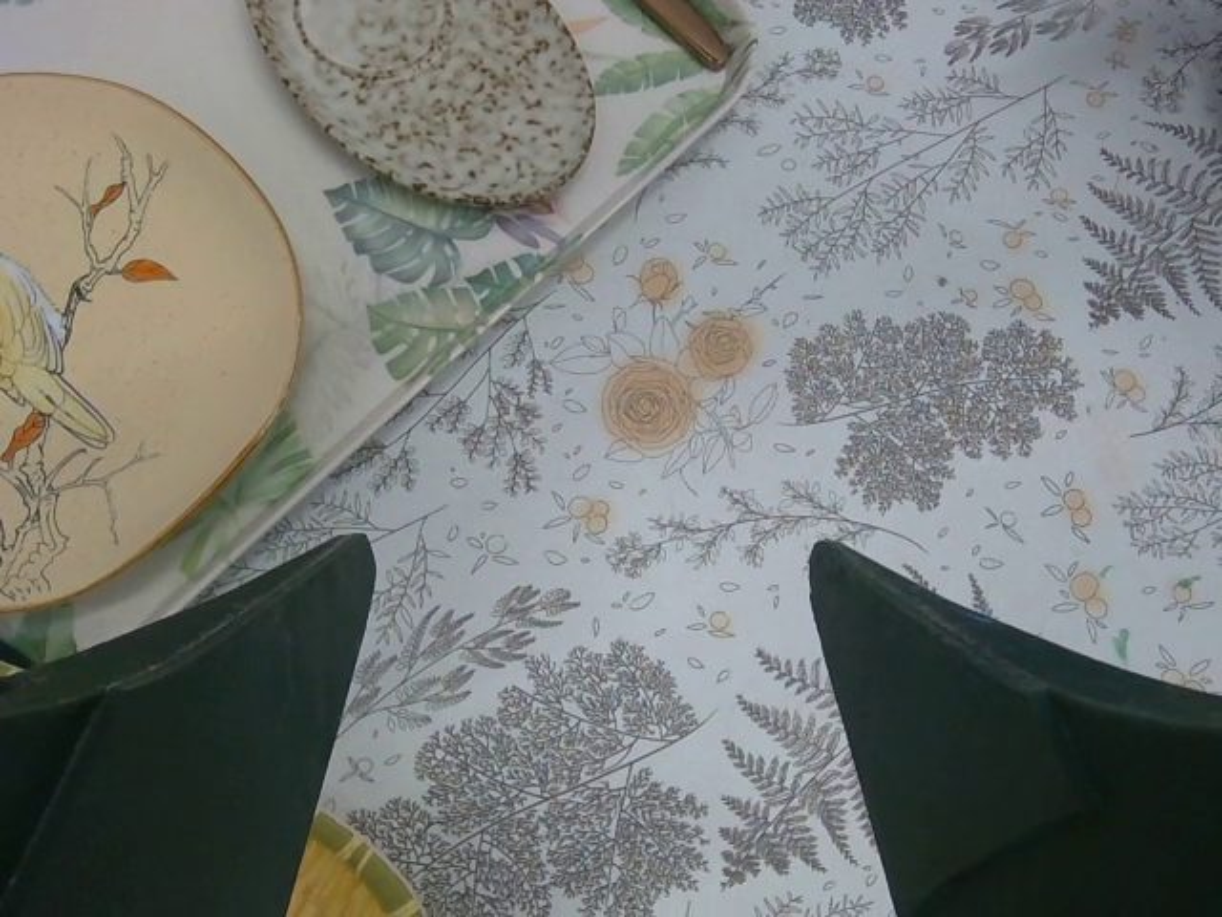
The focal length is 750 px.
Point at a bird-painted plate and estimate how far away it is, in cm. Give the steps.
Position in the image: (149, 287)
Opposite edges: (150, 98), (150, 549)
Span in pixels = 549 - 98 = 451 px
True span ≈ 17.4 cm
Depth = focal length × true span / span in pixels = 750 × 17.4 / 451 = 28.9 cm
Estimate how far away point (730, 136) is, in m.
0.340
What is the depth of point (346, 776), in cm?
28.3
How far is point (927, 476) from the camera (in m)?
0.316
